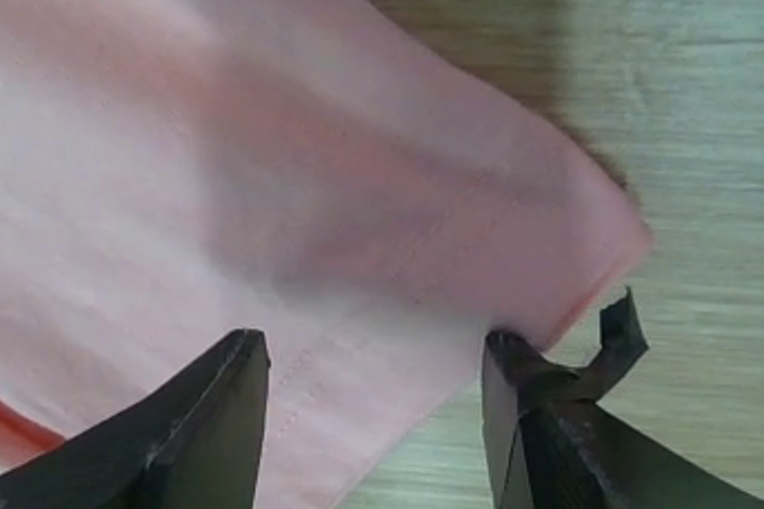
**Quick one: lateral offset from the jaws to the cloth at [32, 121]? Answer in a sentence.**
To be in line with the cloth at [32, 121], the fingertips should slide 61 millimetres to the left.

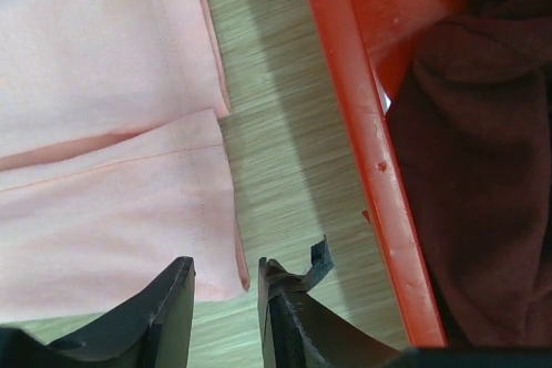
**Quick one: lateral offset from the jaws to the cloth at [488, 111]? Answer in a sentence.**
To be in line with the cloth at [488, 111], the fingertips should slide 106 millimetres to the right.

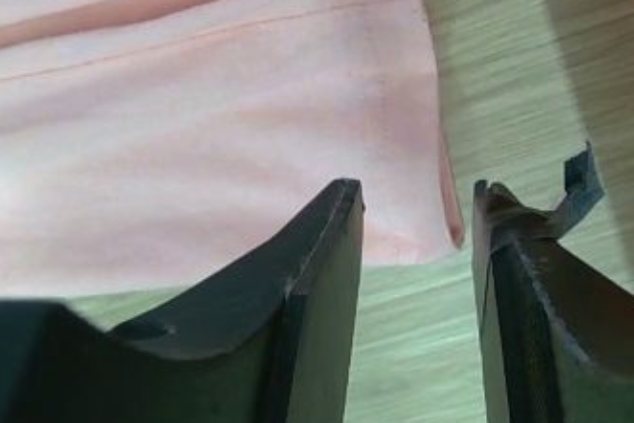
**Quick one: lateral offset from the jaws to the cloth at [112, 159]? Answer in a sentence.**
To be in line with the cloth at [112, 159], the fingertips should slide 106 millimetres to the left.

